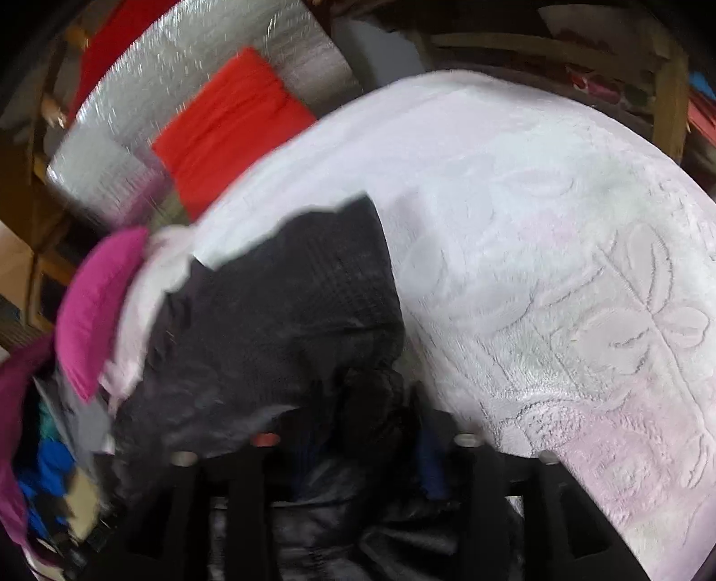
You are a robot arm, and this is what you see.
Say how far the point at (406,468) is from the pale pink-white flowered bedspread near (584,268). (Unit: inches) 5.6 in
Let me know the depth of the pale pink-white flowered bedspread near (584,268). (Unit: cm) 12.0 cm
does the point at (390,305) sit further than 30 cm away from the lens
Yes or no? no
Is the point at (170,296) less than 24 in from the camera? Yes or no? yes
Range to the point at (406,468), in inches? 3.8 in
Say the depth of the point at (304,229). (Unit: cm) 18.1 cm
